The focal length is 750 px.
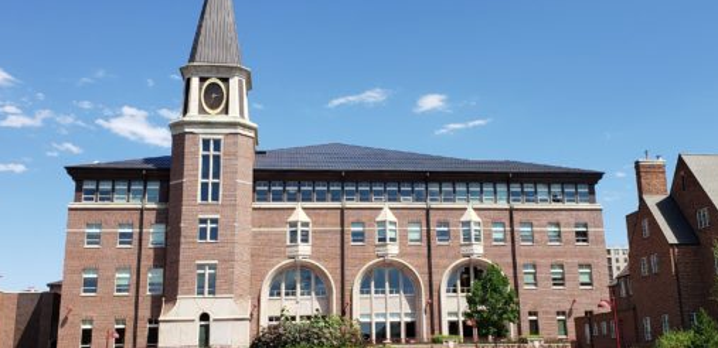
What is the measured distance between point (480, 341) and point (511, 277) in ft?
21.9

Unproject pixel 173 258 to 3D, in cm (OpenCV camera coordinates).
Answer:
(-1269, 576, 5200)

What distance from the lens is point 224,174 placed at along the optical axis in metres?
52.9

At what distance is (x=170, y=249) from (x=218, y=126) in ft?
30.2

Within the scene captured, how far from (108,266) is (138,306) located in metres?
3.58

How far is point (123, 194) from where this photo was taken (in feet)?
181

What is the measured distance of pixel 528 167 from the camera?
58.1 m

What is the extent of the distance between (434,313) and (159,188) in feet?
72.2

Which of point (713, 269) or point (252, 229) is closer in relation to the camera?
point (713, 269)

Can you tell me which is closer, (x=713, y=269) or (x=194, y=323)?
(x=713, y=269)

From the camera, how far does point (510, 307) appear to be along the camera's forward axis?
51.5 meters

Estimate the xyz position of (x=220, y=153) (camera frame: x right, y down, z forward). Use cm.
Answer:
(-980, -146, 5342)

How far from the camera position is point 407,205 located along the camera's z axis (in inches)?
2204

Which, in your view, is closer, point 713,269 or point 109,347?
point 713,269

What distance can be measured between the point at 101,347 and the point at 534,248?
104 feet

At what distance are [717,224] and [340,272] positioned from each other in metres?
25.4

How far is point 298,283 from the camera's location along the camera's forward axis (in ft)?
179

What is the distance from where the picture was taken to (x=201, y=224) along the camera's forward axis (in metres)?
52.1

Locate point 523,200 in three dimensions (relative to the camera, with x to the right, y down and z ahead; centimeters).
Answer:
(1268, 203, 5735)

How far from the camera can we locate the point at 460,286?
55538 mm

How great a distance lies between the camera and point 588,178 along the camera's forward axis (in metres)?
57.7
